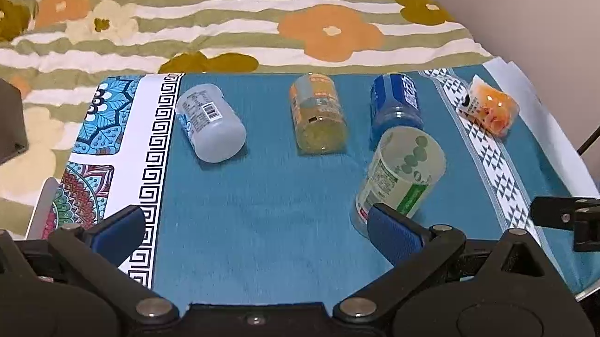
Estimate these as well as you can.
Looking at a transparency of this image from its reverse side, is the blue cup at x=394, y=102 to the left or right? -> Left
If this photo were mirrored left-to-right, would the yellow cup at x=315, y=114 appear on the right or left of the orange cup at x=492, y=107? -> Right
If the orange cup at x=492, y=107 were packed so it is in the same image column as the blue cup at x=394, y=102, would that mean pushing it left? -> Yes
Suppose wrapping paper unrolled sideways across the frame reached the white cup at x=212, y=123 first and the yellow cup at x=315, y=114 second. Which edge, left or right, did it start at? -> Left
